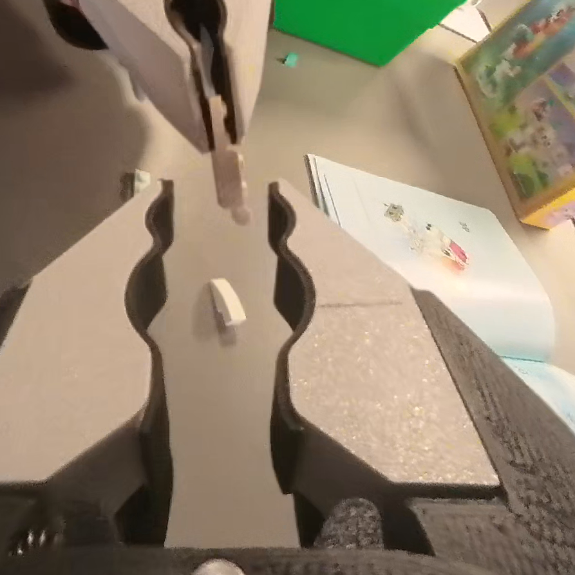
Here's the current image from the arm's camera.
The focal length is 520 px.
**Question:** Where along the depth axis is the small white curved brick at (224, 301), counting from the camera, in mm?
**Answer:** 242 mm

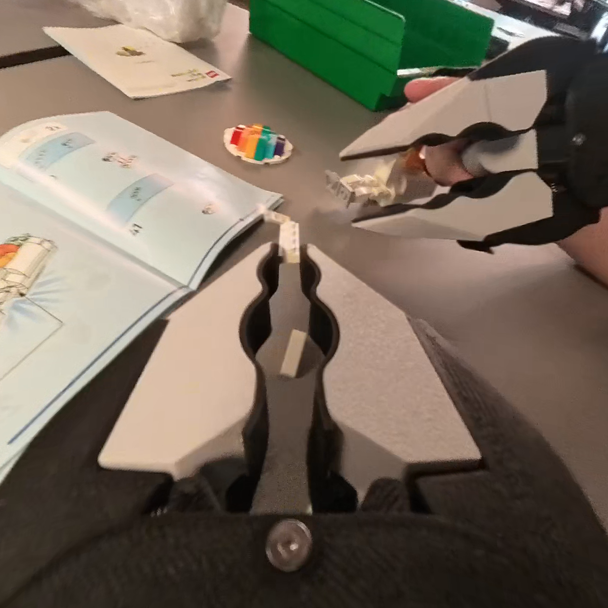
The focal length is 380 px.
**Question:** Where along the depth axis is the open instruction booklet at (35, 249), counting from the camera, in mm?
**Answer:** 201 mm

